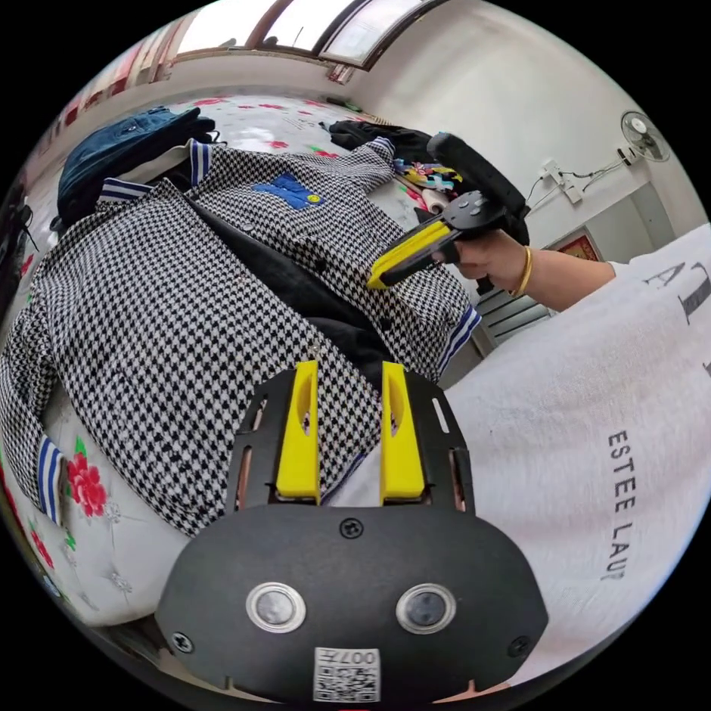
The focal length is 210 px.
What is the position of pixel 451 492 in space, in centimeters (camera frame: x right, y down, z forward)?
(3.2, 4.5, 5.7)

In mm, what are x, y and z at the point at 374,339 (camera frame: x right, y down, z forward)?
(21, -18, 238)

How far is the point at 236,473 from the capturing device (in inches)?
2.41

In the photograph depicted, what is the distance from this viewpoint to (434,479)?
0.062m

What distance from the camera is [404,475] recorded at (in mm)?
64

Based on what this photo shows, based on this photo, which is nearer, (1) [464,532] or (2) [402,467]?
(1) [464,532]

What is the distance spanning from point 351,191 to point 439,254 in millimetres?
268

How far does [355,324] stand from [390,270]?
0.234 feet

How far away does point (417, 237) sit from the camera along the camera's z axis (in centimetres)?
18.9

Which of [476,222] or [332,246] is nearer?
[476,222]

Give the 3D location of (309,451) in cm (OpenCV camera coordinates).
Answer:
(-1.7, 3.5, 7.1)

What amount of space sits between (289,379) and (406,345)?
17.9cm

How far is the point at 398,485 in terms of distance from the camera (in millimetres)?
61

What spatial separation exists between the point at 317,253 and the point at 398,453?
22.9 centimetres

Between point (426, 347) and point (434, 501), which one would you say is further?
point (426, 347)

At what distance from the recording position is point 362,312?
0.240m

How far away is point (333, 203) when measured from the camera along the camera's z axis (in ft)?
0.969

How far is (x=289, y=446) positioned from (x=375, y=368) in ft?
0.531

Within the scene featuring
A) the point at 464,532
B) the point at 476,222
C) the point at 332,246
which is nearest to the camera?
the point at 464,532

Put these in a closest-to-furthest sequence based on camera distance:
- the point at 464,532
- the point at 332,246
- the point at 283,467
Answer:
the point at 464,532 → the point at 283,467 → the point at 332,246

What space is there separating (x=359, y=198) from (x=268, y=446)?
403 mm

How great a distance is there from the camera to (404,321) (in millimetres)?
252

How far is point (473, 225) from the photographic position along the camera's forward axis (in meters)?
0.149
